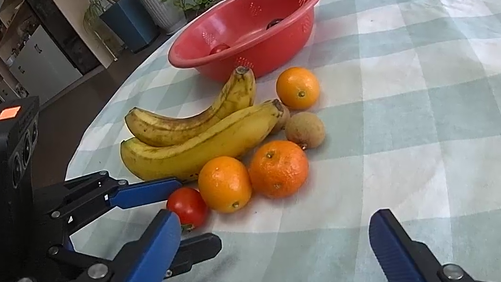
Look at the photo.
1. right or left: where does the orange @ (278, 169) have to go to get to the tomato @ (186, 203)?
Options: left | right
left
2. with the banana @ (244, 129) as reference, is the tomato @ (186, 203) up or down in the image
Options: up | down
down
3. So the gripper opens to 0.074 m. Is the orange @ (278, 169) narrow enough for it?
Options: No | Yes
Yes
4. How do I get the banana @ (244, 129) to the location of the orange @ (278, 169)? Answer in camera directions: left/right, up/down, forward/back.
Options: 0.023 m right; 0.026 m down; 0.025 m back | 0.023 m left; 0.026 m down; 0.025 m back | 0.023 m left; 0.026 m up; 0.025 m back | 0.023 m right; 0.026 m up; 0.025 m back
0.023 m right; 0.026 m down; 0.025 m back
